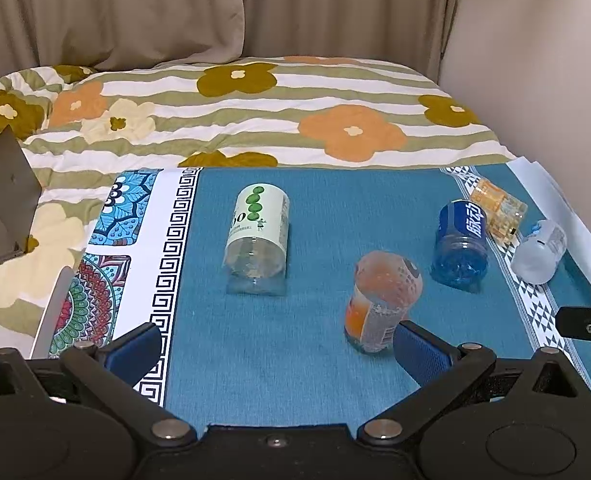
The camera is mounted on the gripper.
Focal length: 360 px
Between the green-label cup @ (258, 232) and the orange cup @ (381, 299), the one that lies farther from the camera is the green-label cup.
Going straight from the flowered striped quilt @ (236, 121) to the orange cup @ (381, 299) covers 81.1cm.
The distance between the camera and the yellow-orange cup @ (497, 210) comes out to 41.6cm.
